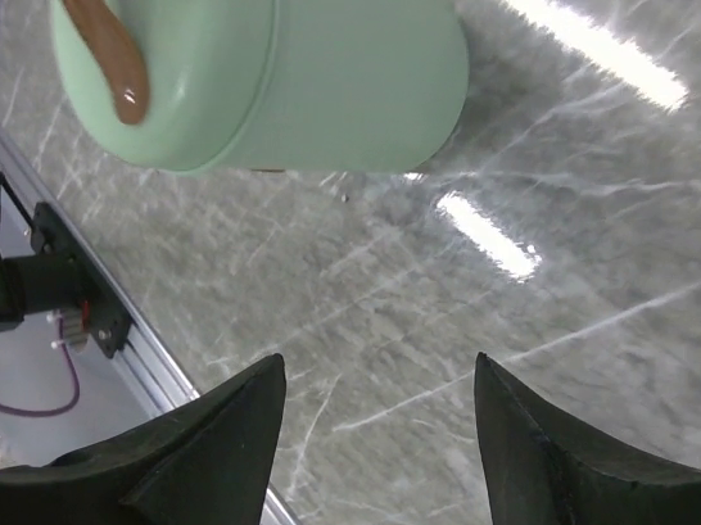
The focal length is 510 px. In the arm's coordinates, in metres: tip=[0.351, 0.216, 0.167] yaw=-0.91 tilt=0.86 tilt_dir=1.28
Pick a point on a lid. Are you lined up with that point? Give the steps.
Lid: pixel (207, 50)
Where the gripper would land if lowered vertically: (546, 291)
Offset right in the image ~ -0.055 m
Offset up in the image ~ 0.094 m
Image right, in the arm's axes = (cos(yaw), sin(yaw)) = (cos(-0.91), sin(-0.91)) = (0.614, -0.790)
Image up, in the arm's axes = (-sin(yaw), cos(yaw)) = (0.790, 0.614)
Move = offset right * image right + offset up * image up = -0.055 * (0.614, -0.790) + 0.094 * (0.790, 0.614) = (0.040, 0.101) m
New position = tip + move = (0.351, 0.216) + (0.040, 0.101) = (0.391, 0.317) m
Length of the move = sqrt(0.040**2 + 0.101**2) = 0.109 m
Lined up (within 0.02 m)? 0.109 >= 0.02, so no
